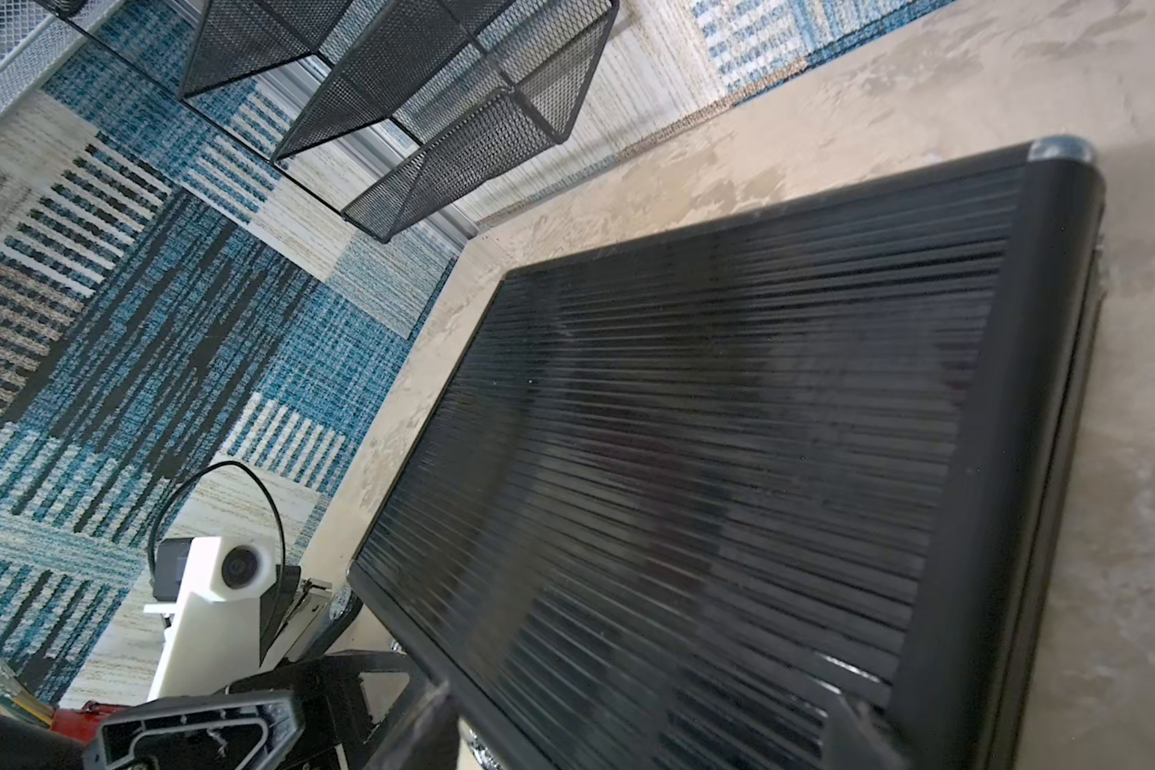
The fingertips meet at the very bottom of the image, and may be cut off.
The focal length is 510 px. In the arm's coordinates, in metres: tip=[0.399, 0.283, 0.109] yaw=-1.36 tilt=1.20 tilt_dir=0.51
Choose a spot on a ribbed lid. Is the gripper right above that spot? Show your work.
Ribbed lid: pixel (713, 465)
Spot straight below the gripper: (743, 755)
Offset right in the image: about -0.002 m
Offset up in the image: about 0.078 m
Image right, in the arm's axes = (cos(yaw), sin(yaw)) = (cos(-1.36), sin(-1.36)) = (0.209, -0.978)
Image up, in the arm's axes = (-sin(yaw), cos(yaw)) = (0.978, 0.209)
Move = offset right * image right + offset up * image up = -0.002 * (0.209, -0.978) + 0.078 * (0.978, 0.209) = (0.076, 0.018) m
Target = tip + move = (0.399, 0.283) + (0.076, 0.018) = (0.475, 0.301) m
Length of the move = sqrt(0.076^2 + 0.018^2) = 0.078 m
Lined up (within 0.02 m)? 0.078 >= 0.02, so no
